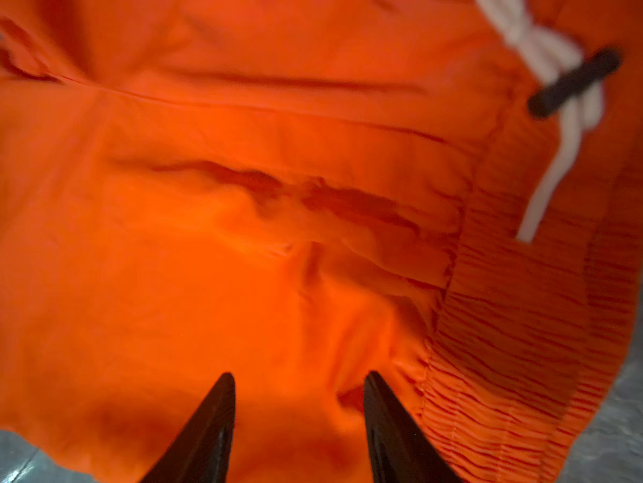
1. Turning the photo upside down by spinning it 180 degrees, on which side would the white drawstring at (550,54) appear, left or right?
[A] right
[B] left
B
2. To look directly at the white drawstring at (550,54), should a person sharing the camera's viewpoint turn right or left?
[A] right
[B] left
A
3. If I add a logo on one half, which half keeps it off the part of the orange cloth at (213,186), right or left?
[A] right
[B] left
A
